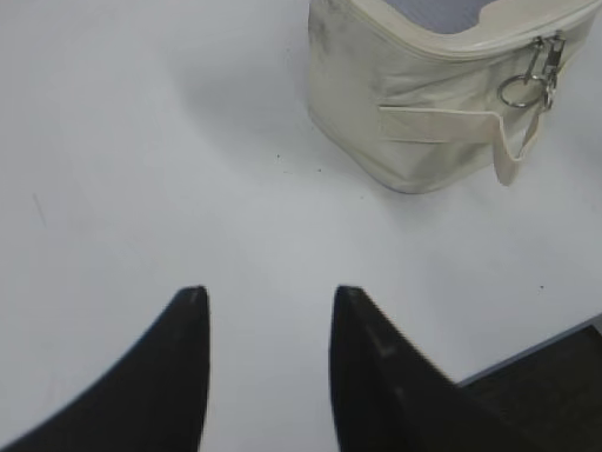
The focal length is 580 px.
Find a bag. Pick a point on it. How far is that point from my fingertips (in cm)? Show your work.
Where the fingertips would meet: pixel (268, 343), depth ≈ 12.0 cm
Bag: pixel (452, 15), depth ≈ 34.8 cm
Ahead = object depth - fingertip depth = 34.8 - 12.0 = 22.8 cm
Right of the fingertips ≈ 11.5 cm
Down from the fingertips ≈ -12.9 cm
Straight-line distance = sqrt(ahead^2 + right^2 + down^2) = sqrt(22.8^2 + 11.5^2 + (-12.9)^2) = 28.6 cm
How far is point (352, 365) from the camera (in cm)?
9.7
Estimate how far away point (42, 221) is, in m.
0.434
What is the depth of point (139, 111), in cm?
51.1
